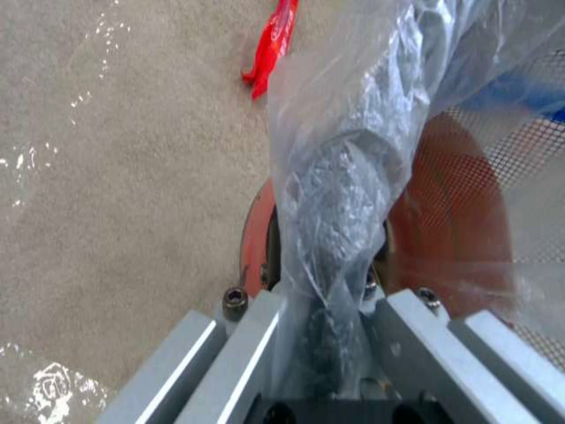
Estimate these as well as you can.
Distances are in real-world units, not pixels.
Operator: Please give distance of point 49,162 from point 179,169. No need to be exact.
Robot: 15 cm
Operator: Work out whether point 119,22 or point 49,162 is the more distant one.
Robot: Point 119,22
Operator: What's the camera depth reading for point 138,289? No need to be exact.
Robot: 36 cm
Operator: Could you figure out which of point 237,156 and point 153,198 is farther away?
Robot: Point 237,156
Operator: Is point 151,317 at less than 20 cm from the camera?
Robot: No
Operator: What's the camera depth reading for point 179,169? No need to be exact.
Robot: 41 cm
